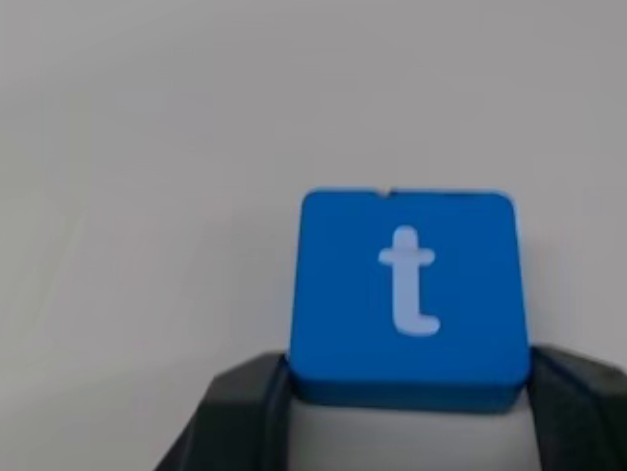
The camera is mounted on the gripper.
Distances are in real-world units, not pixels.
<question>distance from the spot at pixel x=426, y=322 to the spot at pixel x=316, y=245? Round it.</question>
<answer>2 cm</answer>
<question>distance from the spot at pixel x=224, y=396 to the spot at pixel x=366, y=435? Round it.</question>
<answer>3 cm</answer>
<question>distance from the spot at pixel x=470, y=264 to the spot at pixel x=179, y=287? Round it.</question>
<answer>4 cm</answer>
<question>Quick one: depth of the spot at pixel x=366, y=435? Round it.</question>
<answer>10 cm</answer>
